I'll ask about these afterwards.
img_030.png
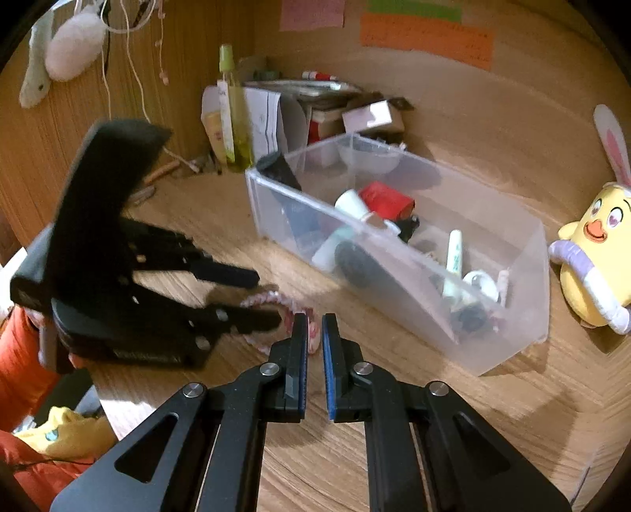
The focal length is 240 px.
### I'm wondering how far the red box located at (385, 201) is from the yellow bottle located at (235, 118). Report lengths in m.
0.255

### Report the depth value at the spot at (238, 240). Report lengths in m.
0.256

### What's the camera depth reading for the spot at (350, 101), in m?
0.272

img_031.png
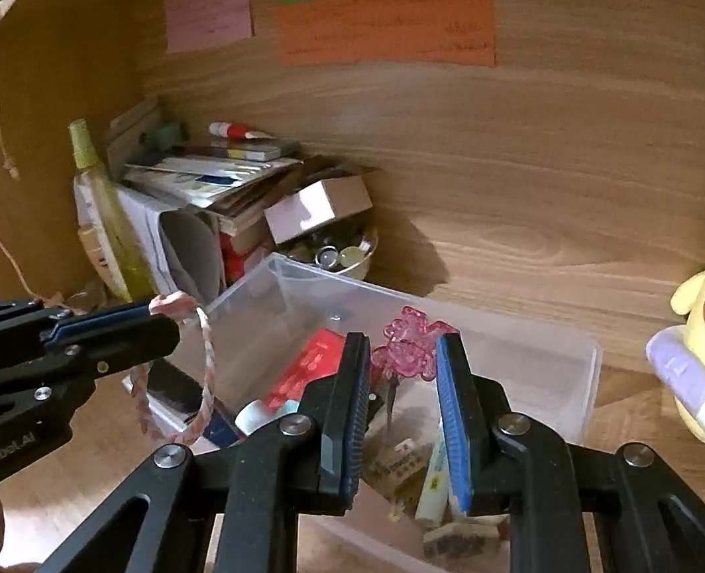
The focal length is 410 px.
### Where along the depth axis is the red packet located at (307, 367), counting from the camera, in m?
0.301

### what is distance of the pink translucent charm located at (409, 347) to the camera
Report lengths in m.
0.129

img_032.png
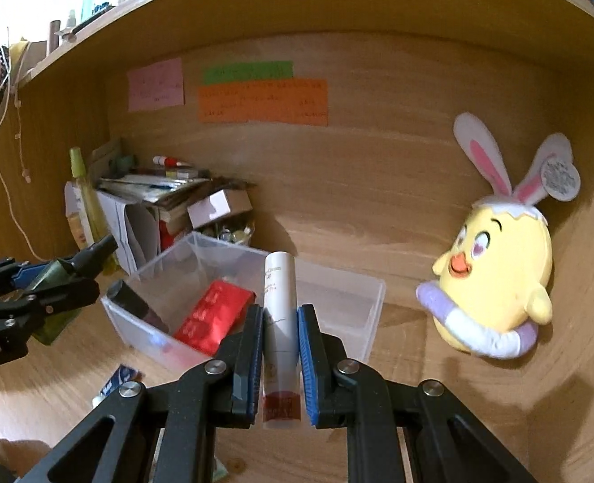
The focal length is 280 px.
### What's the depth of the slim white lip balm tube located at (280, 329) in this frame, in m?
0.107

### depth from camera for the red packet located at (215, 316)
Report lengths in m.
0.301

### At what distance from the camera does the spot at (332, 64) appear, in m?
0.304

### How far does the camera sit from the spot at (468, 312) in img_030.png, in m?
0.122

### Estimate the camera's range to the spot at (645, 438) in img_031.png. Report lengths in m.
0.223

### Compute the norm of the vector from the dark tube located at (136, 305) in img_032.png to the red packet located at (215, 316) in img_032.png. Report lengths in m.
0.092

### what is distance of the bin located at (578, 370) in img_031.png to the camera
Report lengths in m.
0.230

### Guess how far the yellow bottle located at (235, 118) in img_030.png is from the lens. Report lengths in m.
0.312

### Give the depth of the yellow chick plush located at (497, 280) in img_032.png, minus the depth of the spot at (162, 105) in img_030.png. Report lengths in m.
-0.103

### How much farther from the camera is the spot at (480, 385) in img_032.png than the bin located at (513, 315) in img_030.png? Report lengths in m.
0.131

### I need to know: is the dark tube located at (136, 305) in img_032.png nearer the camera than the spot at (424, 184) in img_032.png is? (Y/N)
Y.

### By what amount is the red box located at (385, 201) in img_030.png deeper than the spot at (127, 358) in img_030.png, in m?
0.173

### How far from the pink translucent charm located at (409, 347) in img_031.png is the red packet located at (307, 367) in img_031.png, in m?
0.184

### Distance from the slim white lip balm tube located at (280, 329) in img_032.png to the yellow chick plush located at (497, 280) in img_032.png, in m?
0.226

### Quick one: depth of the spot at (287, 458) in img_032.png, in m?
0.183

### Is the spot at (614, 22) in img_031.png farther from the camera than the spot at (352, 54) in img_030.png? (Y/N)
N.

